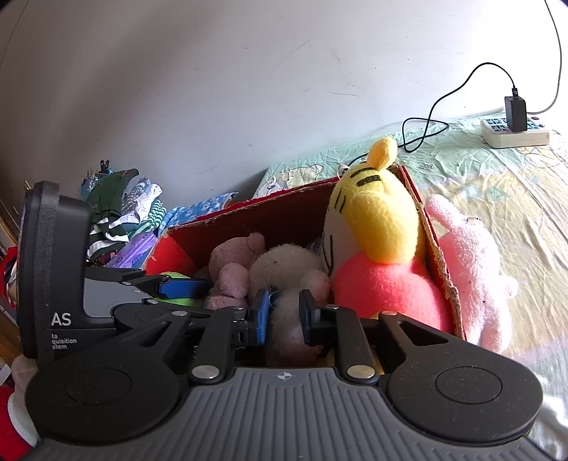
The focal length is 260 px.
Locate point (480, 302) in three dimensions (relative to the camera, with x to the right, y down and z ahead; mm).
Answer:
(165, 61, 175)

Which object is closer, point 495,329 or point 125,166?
point 495,329

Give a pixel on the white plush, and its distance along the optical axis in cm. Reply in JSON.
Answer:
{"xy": [287, 262], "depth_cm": 20.7}

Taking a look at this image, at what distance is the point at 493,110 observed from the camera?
0.476 meters

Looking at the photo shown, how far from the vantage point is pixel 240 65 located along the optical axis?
54.9 cm

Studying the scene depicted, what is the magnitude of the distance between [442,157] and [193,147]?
0.649 meters

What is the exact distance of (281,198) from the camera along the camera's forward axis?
0.879 ft

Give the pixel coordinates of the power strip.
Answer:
[514,131]

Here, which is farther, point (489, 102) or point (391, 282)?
point (489, 102)

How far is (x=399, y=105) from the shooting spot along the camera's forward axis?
1.794ft

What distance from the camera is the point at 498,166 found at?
34.7cm

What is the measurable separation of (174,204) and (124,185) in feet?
0.850

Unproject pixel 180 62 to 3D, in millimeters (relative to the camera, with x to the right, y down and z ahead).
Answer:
(-278, -442, 555)

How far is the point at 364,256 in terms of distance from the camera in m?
0.158

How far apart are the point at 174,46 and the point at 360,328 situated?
2.455 ft

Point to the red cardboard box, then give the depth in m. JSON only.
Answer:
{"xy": [435, 248], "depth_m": 0.143}

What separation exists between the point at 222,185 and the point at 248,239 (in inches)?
22.36

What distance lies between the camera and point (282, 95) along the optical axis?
1.933 ft

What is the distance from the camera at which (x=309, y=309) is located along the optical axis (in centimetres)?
10.5

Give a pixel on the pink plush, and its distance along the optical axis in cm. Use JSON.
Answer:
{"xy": [472, 269], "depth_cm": 18.8}

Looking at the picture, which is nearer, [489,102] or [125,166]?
[489,102]
